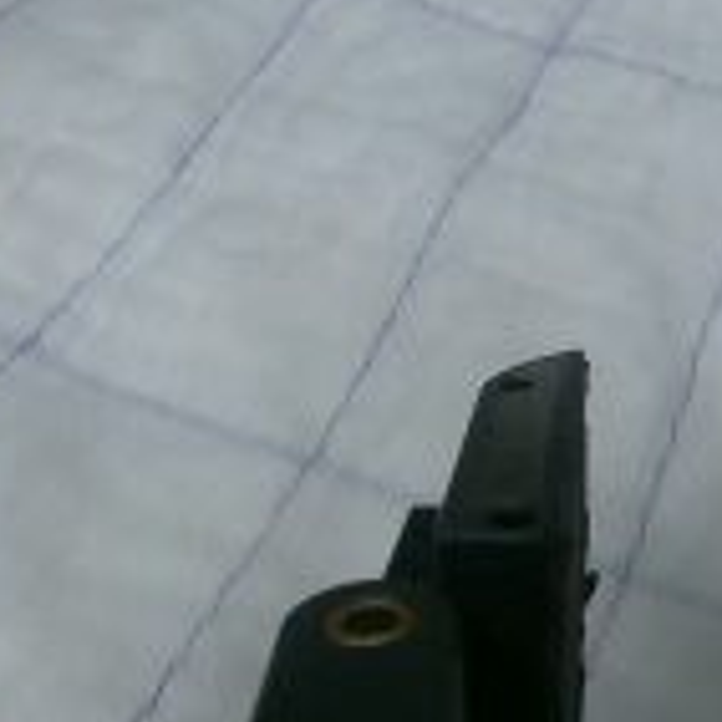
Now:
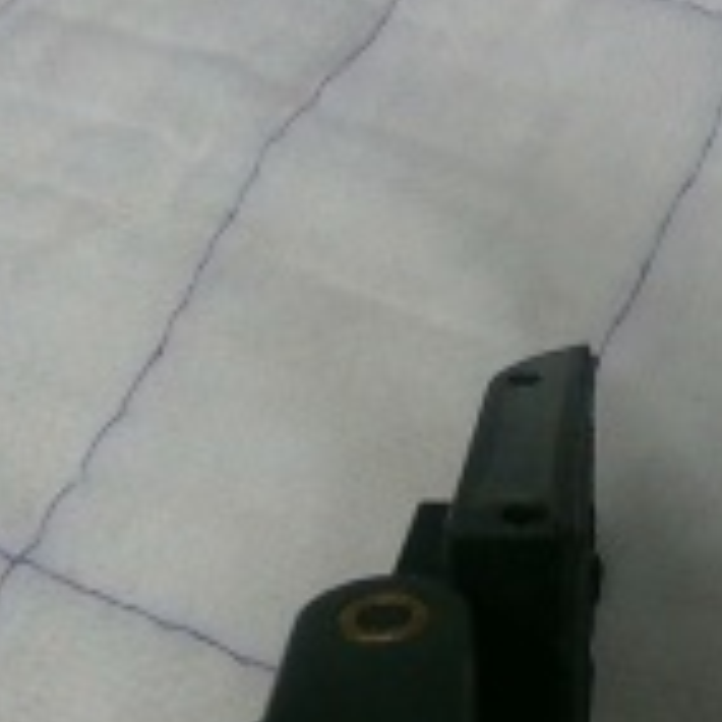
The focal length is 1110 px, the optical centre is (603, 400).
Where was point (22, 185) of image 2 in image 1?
[279, 209]
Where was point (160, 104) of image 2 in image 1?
[372, 155]
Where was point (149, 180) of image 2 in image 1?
[371, 207]
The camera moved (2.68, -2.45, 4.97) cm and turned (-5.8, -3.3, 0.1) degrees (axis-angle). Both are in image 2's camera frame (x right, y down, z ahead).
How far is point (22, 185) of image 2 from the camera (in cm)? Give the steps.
Match in image 1: (279, 209)
Lens distortion: small
Without the rotation = (279, 209) rotated by (5.8, 3.3, -0.1) degrees = (340, 95)
Shift in x = 340 − 22 = 318 px
Pixels from centre = 340 − 603 = -263 px
Depth = (focal length × move right − pixels from centre × move ahead) ÷ shift = (1110 × 2.68 − (-263) × 4.97) ÷ 318 = (2974.8 − (-1307.11)) ÷ 318 = 4281.91 ÷ 318 = 13.5 cm
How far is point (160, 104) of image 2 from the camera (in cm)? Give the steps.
Match in image 1: (372, 155)
Lens distortion: small
Without the rotation = (372, 155) rotated by (5.8, 3.3, -0.1) degrees = (432, 38)
Shift in x = 432 − 160 = 272 px
Pixels from centre = 432 − 603 = -171 px
Depth = (focal length × move right − pixels from centre × move ahead) ÷ shift = (1110 × 2.68 − (-171) × 4.97) ÷ 272 = (2974.8 − (-849.87)) ÷ 272 = 3824.67 ÷ 272 = 14.1 cm
